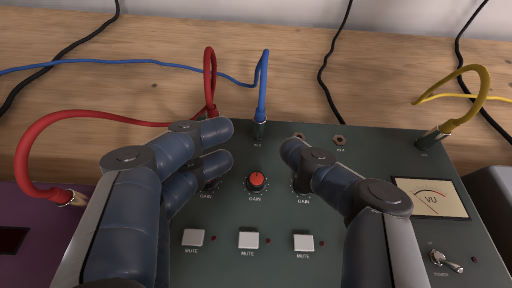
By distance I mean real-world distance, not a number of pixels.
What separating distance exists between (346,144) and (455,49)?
38.9cm

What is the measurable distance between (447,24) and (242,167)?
54.0 cm

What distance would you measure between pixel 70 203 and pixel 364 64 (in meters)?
0.44

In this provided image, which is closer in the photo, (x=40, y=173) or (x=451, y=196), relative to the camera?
(x=451, y=196)

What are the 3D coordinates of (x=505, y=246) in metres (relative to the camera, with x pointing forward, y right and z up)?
(0.189, 0.235, -0.096)

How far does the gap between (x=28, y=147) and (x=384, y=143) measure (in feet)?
0.95

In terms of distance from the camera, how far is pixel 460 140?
0.925 feet

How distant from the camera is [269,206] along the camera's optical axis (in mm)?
178

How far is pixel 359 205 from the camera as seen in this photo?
0.258 ft

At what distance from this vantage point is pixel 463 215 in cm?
17.9

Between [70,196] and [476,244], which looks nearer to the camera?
[70,196]

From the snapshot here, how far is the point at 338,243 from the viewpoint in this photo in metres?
0.17

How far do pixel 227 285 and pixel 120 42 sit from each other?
16.51 inches

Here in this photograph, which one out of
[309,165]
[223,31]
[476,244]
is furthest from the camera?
[223,31]

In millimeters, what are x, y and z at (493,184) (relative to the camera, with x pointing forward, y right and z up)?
(201, 238, -41)

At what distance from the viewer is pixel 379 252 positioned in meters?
0.06

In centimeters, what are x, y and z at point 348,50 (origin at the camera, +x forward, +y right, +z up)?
(38.0, 17.5, 17.7)

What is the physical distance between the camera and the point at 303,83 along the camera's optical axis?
327 millimetres

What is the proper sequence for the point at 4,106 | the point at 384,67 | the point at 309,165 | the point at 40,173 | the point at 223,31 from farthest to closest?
the point at 223,31 → the point at 384,67 → the point at 4,106 → the point at 40,173 → the point at 309,165

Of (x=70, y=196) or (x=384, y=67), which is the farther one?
(x=384, y=67)

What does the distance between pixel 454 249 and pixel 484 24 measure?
517mm

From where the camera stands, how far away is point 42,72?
30.6 centimetres

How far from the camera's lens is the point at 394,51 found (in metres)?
0.39
